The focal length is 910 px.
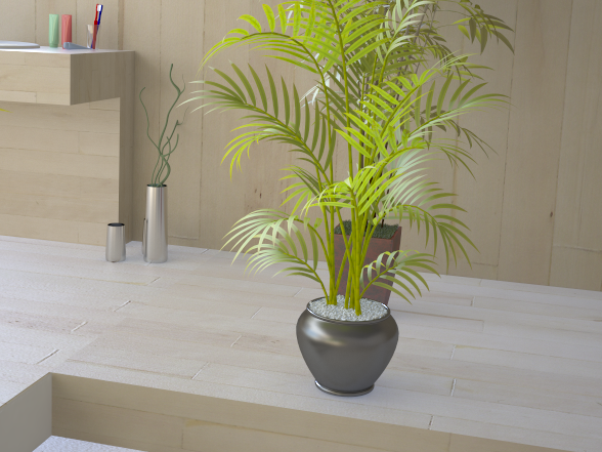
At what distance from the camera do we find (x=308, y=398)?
7.45ft

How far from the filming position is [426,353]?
2.61 metres

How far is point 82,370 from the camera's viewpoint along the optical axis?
93.4 inches

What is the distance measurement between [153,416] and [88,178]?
1.50 metres

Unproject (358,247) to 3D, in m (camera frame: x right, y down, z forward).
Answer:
(0.14, 0.05, 2.17)

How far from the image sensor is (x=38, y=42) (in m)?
3.65

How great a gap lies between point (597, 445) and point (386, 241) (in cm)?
93

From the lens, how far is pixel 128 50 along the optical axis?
3544mm

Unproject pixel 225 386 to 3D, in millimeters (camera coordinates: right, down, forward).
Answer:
(-190, 402, 2313)

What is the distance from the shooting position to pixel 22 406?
87.5 inches

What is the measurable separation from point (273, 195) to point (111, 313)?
37.1 inches

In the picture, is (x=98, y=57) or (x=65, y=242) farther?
(x=65, y=242)

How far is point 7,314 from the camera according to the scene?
9.10ft

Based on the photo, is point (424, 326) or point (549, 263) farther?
point (549, 263)

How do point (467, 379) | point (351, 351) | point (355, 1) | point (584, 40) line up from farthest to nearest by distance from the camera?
point (584, 40)
point (467, 379)
point (351, 351)
point (355, 1)

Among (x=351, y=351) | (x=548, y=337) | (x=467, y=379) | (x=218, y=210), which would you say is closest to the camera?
(x=351, y=351)

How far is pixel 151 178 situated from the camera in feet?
12.0

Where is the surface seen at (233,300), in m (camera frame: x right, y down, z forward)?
(-0.22, 0.24, 3.00)

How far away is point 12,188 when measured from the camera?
3.66m

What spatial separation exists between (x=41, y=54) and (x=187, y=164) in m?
0.77

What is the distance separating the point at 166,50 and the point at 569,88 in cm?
153

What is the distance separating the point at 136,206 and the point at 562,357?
1.82 m

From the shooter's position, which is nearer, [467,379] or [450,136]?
[467,379]
